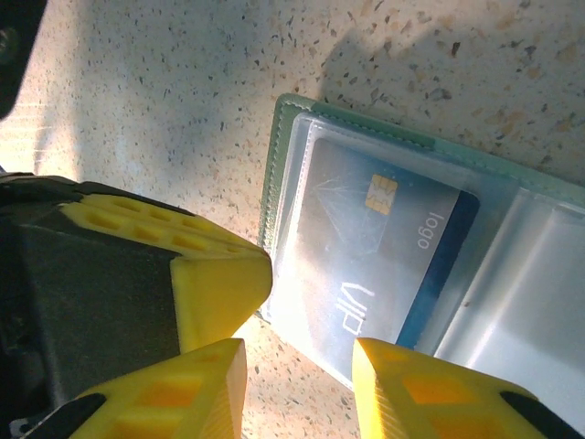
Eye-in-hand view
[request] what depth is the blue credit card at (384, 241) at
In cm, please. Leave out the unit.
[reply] 11.5
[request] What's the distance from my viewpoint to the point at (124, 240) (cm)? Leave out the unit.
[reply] 8.9
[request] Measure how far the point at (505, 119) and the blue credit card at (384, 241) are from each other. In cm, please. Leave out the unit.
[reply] 4.8
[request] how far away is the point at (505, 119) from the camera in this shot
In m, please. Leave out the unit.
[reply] 0.093
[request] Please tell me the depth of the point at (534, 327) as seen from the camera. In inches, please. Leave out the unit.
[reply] 3.7
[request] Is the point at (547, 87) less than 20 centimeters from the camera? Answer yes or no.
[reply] yes
